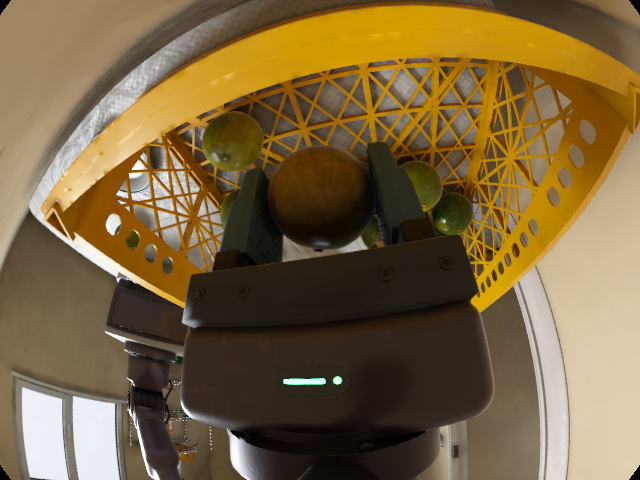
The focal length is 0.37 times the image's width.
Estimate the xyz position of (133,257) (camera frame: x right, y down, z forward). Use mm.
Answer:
(-143, 13, 141)

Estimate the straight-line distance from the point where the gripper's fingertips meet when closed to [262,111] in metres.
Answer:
0.124

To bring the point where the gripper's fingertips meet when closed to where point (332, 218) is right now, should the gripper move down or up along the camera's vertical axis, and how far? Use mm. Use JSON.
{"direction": "down", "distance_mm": 24}

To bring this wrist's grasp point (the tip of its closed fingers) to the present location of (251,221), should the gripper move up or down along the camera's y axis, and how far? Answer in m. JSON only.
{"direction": "down", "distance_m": 0.025}

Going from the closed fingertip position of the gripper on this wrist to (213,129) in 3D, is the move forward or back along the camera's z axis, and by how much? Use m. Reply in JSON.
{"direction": "forward", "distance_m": 0.035}

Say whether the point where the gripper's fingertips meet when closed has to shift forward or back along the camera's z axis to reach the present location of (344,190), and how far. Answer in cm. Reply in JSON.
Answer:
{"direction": "back", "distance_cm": 3.3}

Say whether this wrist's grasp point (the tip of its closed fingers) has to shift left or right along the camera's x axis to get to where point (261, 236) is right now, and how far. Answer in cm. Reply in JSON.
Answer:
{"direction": "left", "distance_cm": 2.7}

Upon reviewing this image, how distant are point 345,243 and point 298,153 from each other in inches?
1.86

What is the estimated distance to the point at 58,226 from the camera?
8.2 cm

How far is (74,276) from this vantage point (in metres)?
1.269

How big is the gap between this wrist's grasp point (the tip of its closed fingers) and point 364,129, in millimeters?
128

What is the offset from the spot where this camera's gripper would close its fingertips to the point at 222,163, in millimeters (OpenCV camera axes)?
(-82, -31, 52)

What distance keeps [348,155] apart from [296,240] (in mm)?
46

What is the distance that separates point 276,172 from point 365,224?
4.8cm

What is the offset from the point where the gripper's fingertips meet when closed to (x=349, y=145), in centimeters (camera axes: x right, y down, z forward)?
(3.1, -6.7, 10.7)

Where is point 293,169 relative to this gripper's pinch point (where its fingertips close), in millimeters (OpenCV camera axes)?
(-12, 3, -31)

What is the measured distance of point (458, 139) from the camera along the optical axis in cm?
21.6

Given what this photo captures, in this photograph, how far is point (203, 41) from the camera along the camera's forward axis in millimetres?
128

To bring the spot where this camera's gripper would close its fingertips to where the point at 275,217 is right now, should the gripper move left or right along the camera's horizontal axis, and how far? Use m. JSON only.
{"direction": "left", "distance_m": 0.021}

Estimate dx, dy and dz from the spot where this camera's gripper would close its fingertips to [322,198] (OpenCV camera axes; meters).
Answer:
(0.001, 0.017, -0.034)
